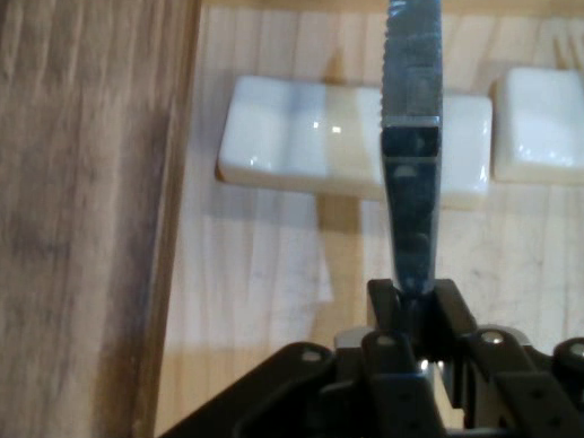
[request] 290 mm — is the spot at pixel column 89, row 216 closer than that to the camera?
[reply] Yes.
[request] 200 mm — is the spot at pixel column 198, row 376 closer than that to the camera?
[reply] No.
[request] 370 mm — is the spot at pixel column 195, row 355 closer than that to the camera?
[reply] Yes.
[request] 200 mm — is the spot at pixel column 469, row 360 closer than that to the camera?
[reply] Yes.
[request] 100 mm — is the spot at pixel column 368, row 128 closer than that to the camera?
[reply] No.
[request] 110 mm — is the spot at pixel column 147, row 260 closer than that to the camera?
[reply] No.
